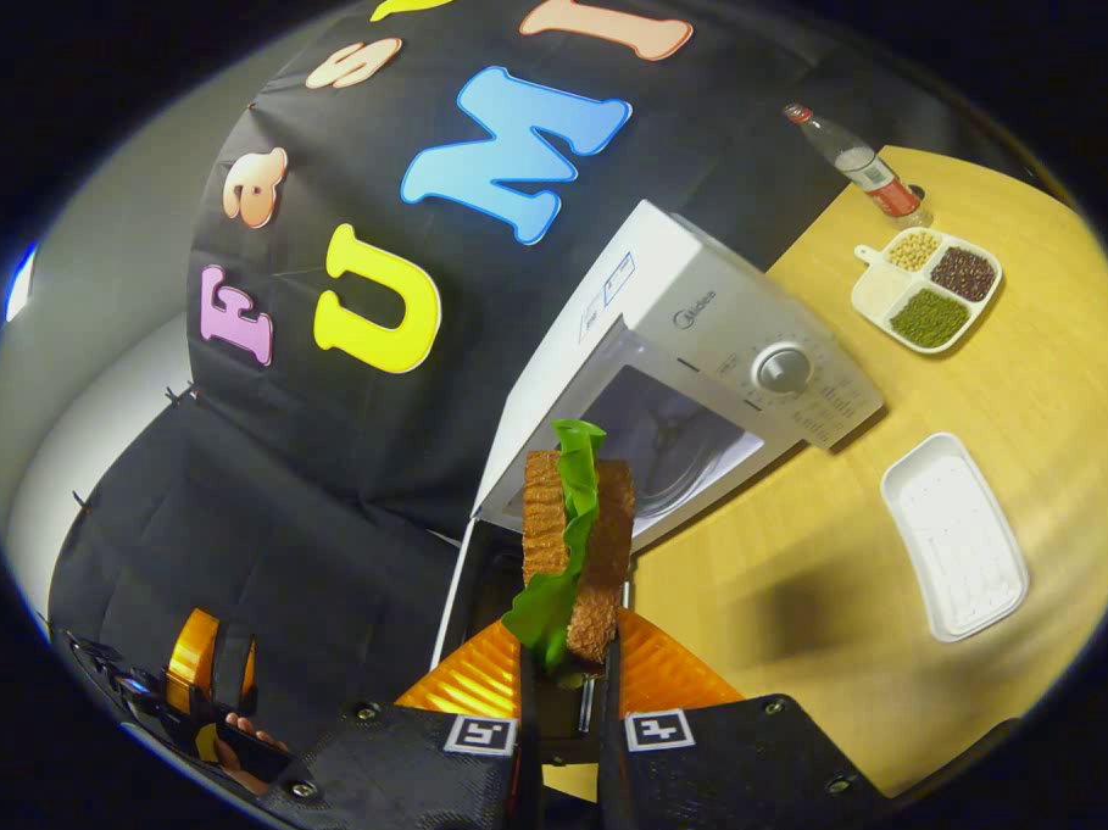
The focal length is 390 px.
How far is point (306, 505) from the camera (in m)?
0.975
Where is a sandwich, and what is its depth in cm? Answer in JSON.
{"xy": [579, 497], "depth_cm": 12.8}
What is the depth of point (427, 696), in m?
0.073
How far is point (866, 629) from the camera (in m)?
0.199
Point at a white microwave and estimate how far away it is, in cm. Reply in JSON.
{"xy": [688, 357], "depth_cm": 24.8}
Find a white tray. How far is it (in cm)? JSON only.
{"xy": [872, 288], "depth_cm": 28.3}
